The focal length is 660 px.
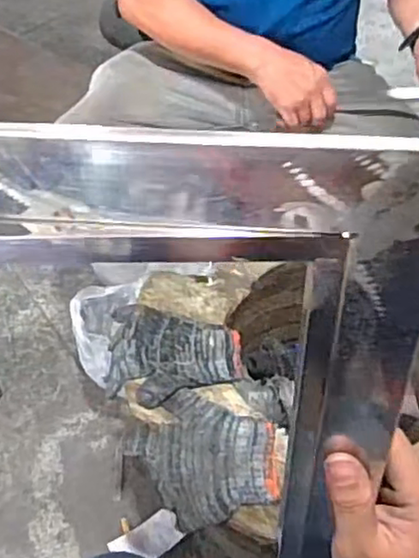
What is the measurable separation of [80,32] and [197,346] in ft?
4.949

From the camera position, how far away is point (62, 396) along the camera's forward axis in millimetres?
1219

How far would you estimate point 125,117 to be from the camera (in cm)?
106.8

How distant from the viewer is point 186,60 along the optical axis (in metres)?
1.050

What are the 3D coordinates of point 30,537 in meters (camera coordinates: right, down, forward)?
(-0.289, 0.418, 1.055)

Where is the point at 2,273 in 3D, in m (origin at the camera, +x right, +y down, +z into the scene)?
(-0.445, -0.011, 1.418)

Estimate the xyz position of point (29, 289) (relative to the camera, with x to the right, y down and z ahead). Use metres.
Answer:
(-0.382, 0.023, 1.396)

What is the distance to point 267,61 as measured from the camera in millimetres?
981

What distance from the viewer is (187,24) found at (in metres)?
0.999

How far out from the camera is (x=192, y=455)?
2.380 ft

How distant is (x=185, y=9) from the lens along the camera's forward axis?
98.7 centimetres

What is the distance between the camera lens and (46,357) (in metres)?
1.273

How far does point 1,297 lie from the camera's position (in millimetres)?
1374
